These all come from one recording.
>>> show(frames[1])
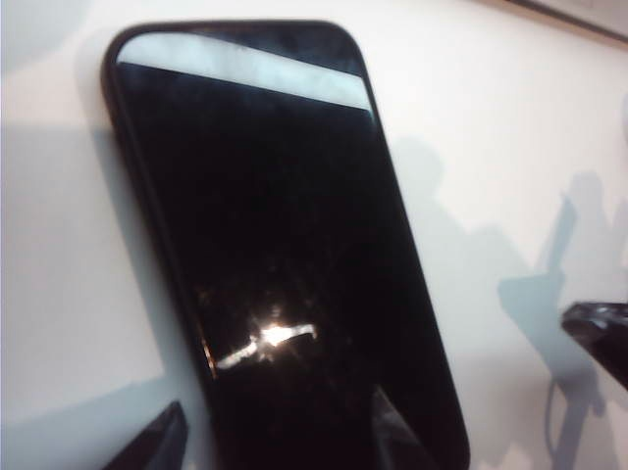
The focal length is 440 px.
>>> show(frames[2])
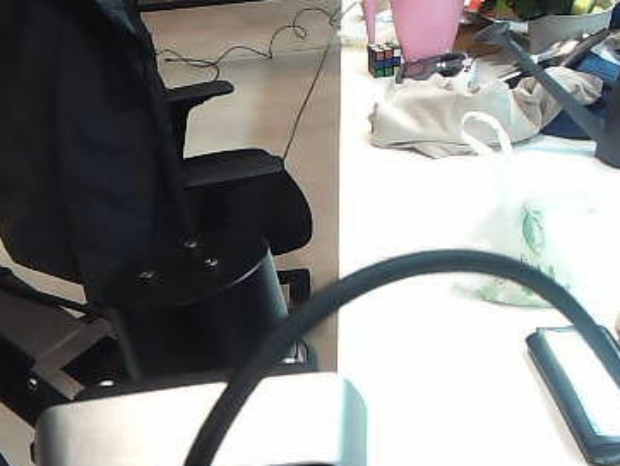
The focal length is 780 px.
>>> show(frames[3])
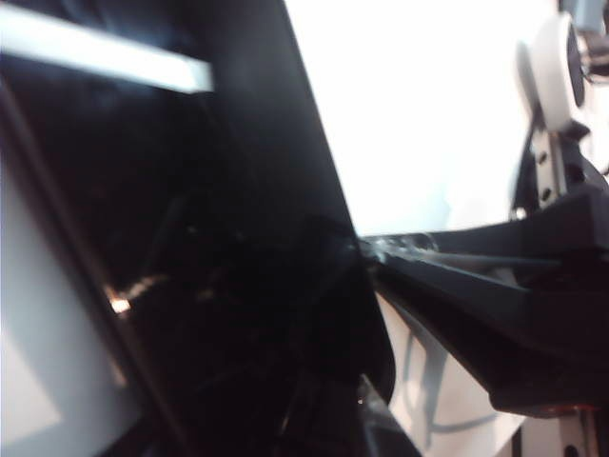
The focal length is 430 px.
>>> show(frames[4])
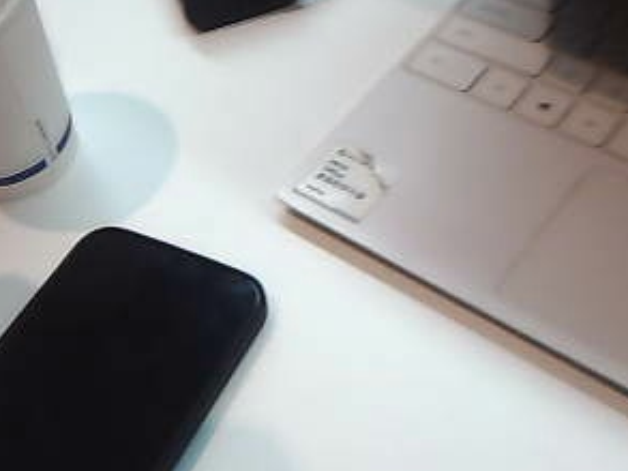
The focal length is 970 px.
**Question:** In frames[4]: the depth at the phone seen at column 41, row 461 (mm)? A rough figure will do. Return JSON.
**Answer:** {"estimate_mm": 305}

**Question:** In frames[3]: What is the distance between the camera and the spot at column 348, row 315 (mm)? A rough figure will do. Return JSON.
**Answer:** {"estimate_mm": 138}

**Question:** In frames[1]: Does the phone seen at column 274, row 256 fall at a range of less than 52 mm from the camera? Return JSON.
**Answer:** {"estimate": false}

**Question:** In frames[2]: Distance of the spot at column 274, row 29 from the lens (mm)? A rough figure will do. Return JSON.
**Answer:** {"estimate_mm": 4753}

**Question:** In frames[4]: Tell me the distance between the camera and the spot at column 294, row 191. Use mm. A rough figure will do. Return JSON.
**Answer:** {"estimate_mm": 370}

